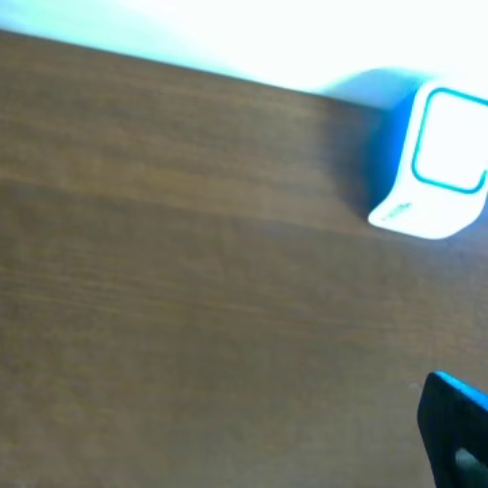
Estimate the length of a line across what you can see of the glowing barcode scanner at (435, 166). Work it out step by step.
Physical size ≈ 13.9 cm
Edges: (418, 236), (455, 88)
Size in the image = sqrt((455 - 418)^2 + (236 - 88)^2) = 153 px
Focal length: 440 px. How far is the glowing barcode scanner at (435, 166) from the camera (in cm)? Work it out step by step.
Distance = focal length * physical size / size in the image = 440 * 13.9 / 153 = 40.0 cm
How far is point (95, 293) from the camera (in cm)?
36.9
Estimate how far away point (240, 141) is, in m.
0.43
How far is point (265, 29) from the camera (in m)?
0.39
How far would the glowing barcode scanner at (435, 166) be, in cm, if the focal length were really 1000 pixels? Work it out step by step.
Distance = focal length * physical size / size in the image = 1000 * 13.9 / 153 = 90.8 cm
